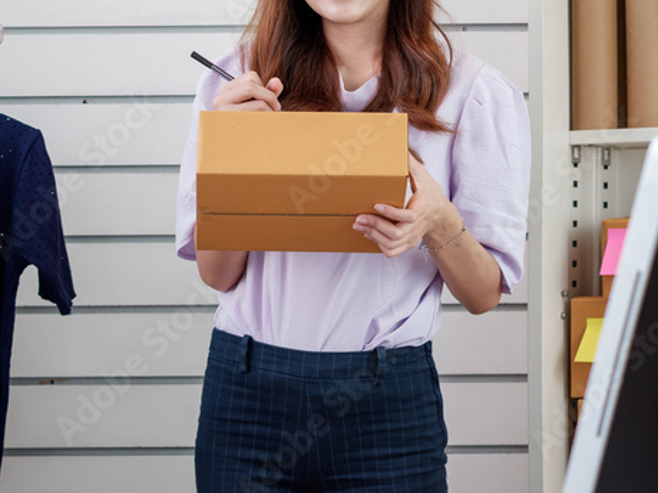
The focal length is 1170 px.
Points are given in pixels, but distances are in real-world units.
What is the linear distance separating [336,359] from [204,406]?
238 millimetres

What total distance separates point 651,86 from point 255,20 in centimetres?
78

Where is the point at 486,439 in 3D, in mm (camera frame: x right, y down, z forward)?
(383, 471, 2975)

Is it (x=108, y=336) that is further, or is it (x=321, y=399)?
(x=108, y=336)

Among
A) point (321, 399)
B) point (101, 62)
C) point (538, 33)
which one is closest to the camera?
point (321, 399)

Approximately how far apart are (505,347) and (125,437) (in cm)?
97

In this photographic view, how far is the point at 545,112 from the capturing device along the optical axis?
2.17 meters

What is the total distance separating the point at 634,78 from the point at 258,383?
1.00 metres

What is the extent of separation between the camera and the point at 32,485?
2907 millimetres

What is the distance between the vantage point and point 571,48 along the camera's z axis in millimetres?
2278

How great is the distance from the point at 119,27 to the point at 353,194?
1.54m

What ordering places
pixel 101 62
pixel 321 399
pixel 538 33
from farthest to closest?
pixel 101 62, pixel 538 33, pixel 321 399

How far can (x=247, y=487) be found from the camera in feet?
5.64

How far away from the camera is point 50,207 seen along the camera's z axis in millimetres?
2241

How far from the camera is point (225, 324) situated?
181cm

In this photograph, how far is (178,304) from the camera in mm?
2918

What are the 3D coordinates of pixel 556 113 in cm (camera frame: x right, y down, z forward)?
(42, -25, 222)

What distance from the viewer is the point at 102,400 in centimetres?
291

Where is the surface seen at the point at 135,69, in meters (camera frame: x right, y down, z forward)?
(-0.48, -0.44, 2.87)

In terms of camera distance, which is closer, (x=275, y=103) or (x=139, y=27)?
(x=275, y=103)

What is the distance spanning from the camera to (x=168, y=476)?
2936 millimetres

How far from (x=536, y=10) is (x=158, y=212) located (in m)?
1.15

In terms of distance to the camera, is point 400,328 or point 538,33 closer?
point 400,328
